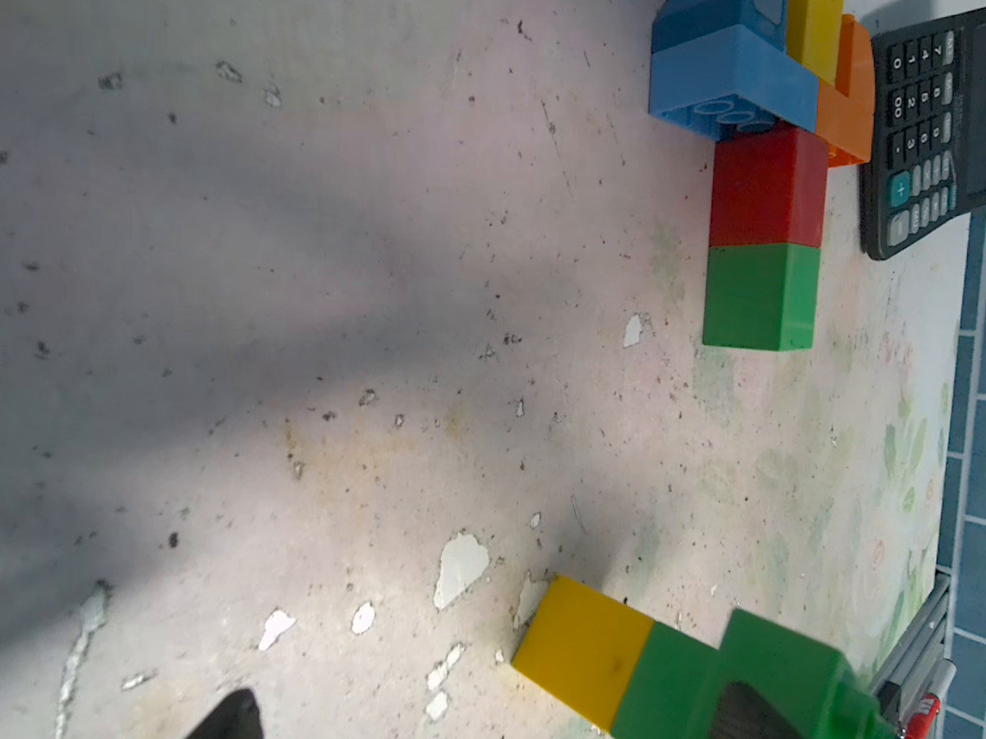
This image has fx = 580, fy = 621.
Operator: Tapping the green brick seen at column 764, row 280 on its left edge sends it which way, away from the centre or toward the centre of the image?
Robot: away from the centre
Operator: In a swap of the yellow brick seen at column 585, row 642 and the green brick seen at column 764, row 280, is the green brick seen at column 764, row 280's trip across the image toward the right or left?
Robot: left
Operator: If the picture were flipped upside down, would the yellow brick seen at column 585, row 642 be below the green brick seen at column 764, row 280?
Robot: no
